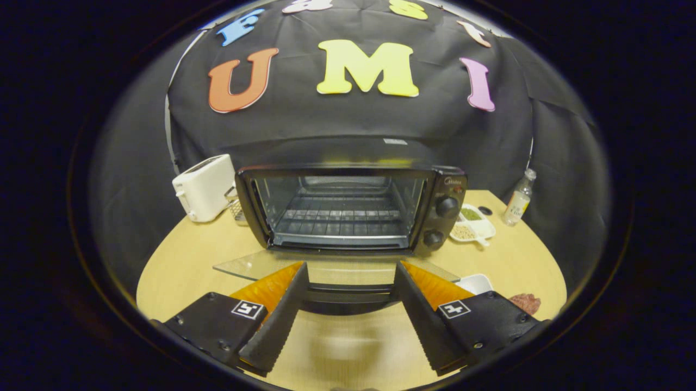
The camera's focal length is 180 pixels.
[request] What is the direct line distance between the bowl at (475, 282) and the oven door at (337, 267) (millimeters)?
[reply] 253
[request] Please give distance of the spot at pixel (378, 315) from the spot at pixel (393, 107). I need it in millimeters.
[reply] 652
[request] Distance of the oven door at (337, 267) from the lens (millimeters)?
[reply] 298
